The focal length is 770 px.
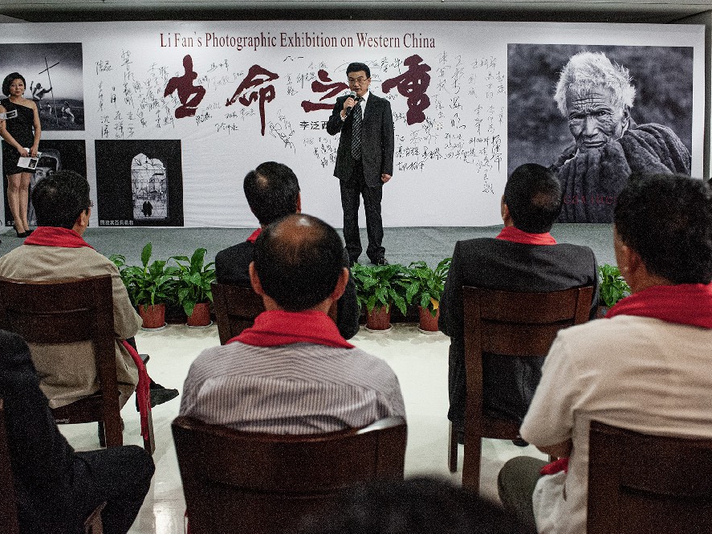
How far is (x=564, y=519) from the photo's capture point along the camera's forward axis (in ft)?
4.13

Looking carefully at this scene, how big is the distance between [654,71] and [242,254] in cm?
608

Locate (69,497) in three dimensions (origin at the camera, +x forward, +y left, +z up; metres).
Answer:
(1.41, 0.52, -0.42)

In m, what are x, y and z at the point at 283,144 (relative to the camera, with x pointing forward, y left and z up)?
(6.92, 0.65, 1.10)

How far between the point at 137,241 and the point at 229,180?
116 cm

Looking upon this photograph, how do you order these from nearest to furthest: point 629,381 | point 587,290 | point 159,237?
point 629,381, point 587,290, point 159,237

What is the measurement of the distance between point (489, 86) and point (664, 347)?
6.16 m

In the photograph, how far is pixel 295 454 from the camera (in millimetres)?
1004

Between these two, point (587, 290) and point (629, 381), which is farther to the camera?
point (587, 290)

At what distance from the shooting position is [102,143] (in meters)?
6.86

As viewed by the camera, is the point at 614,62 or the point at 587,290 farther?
the point at 614,62

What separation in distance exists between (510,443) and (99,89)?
5.49 m

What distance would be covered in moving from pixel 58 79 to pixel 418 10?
341cm

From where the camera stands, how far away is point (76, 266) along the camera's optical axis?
2.25 metres

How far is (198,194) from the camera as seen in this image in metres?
6.96

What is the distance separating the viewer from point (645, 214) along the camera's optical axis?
4.10 ft

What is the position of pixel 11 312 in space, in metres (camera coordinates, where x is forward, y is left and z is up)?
(2.05, 0.91, -0.12)

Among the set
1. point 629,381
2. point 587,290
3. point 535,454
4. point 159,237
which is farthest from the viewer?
point 159,237

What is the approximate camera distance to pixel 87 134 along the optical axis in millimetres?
6852

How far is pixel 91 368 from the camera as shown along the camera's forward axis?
2.16 m

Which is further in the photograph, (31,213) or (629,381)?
(31,213)

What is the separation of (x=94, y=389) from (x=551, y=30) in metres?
6.00

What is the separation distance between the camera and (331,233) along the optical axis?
143 centimetres
